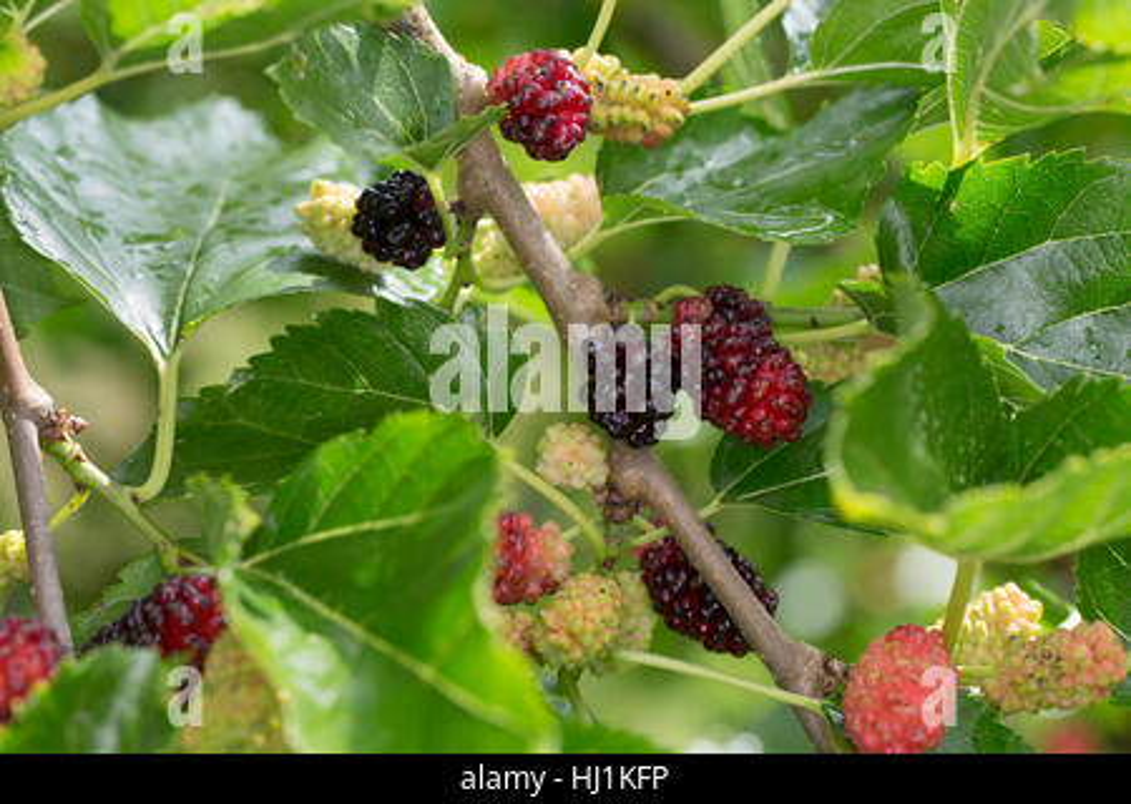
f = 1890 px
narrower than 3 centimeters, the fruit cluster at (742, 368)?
Yep.
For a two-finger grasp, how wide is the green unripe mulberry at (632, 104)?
1.2 centimeters.
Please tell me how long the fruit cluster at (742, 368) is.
2.6 centimeters.
